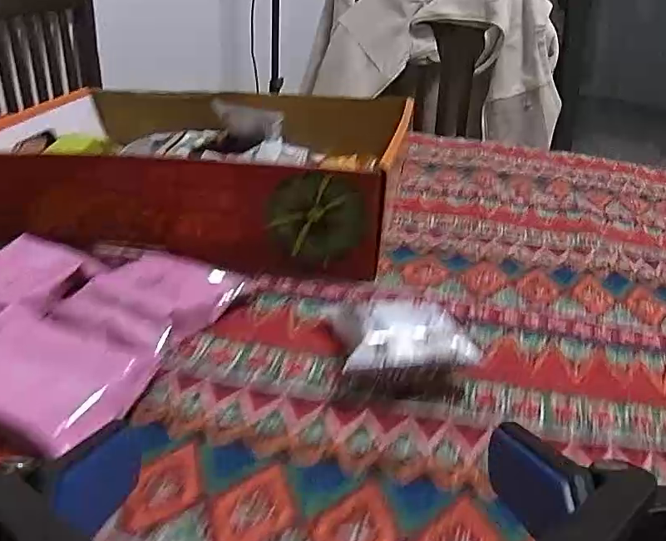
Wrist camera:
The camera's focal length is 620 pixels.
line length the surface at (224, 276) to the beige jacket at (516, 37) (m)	1.05
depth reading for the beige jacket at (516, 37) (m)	1.15
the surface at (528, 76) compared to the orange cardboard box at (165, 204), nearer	orange cardboard box at (165, 204)
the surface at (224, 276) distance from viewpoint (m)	0.32
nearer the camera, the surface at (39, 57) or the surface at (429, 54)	surface at (39, 57)
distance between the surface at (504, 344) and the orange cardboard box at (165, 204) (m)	0.21
